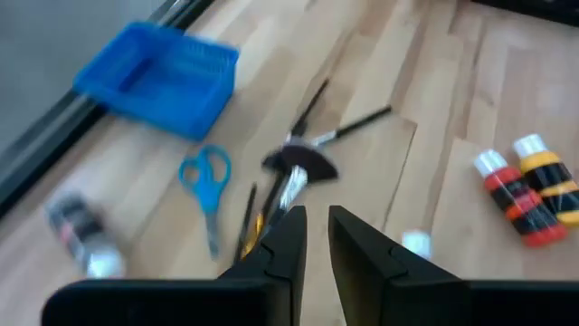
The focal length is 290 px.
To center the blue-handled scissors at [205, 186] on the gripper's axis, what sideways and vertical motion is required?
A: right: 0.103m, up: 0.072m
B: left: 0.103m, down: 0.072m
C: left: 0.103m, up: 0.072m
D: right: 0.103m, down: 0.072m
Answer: B
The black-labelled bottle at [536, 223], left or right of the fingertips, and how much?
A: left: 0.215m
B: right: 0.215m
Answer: B
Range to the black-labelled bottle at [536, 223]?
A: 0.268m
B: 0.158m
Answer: A
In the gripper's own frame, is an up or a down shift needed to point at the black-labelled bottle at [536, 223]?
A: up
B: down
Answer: B
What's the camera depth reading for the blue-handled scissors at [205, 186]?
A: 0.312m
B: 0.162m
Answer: A
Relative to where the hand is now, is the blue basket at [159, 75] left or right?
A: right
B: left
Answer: B
